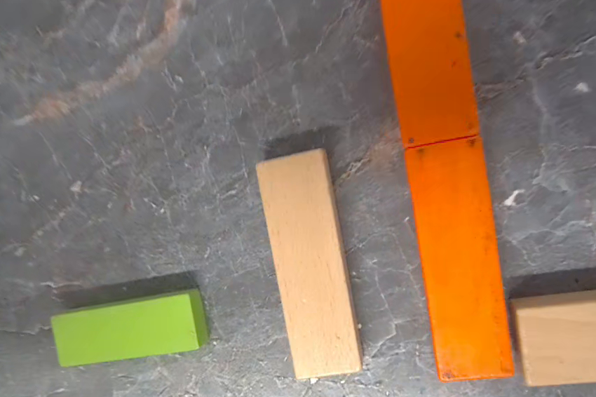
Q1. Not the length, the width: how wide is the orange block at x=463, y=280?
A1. approximately 3.0 cm

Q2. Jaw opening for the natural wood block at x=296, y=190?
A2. approximately 3.0 cm

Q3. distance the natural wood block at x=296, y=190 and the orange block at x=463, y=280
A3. approximately 7.7 cm

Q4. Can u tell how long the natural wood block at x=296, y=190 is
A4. approximately 9.1 cm

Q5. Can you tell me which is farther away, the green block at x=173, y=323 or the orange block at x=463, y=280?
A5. the green block

